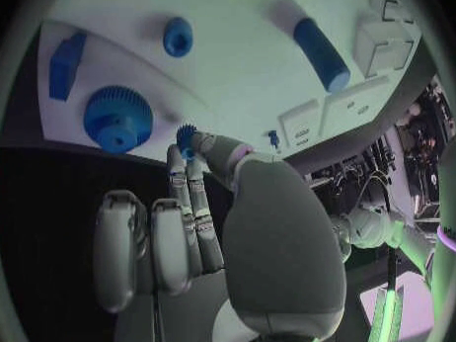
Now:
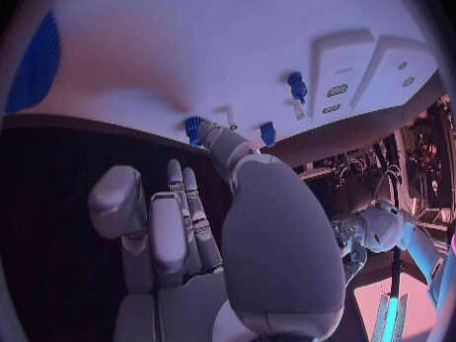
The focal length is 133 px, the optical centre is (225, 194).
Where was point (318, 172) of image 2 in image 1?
[317, 182]
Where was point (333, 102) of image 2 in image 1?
[302, 138]
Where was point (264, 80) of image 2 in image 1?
[253, 138]
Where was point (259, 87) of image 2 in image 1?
[250, 141]
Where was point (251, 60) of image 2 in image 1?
[244, 132]
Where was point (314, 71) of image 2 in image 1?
[283, 128]
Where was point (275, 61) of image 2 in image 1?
[258, 130]
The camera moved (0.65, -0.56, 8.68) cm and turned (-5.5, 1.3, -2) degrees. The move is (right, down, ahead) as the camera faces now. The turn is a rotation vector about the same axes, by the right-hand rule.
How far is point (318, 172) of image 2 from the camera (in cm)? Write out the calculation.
Same point in image 1: (317, 182)
Lens distortion: too large to triangulate
Depth by eye: about 123.8 cm
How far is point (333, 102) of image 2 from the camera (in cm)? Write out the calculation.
Same point in image 1: (302, 138)
Lens distortion: too large to triangulate
Depth by eye: about 11.2 cm
